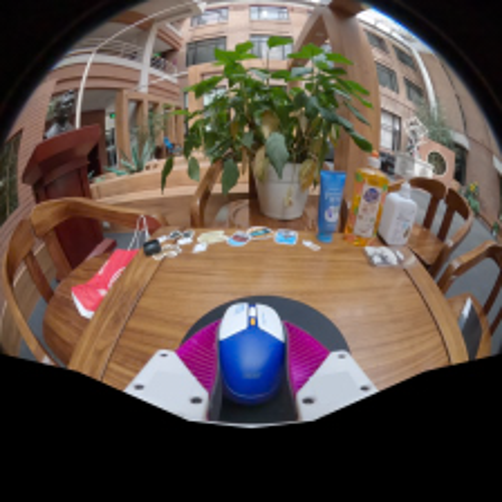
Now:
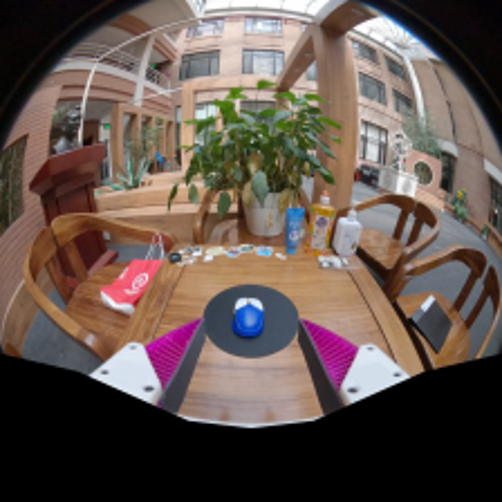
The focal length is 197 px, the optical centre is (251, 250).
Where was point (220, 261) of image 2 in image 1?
[218, 251]
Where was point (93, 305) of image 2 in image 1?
[69, 308]
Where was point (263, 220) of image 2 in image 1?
[280, 198]
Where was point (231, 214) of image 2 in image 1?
[241, 194]
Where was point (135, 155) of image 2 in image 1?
[142, 141]
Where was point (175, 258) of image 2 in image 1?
[152, 249]
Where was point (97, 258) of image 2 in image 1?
[92, 249]
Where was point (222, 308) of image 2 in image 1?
hidden
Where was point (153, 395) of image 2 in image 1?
on the gripper
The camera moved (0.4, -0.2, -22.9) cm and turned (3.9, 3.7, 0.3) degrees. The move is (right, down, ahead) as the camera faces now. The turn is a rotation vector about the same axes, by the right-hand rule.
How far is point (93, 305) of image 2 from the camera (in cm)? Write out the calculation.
In image 1: (69, 308)
Lens distortion: too large to triangulate
Depth by eye ~ 59.0 cm
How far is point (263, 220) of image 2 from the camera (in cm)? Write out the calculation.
In image 1: (280, 198)
Lens distortion: small
With the camera's turn undone = (280, 198) rotated by (-3.9, -3.7, -0.3) degrees = (267, 212)
Parallax in y = 212 - 220 = -8 px, too small to triangulate
Depth by eye ~ 106.1 cm
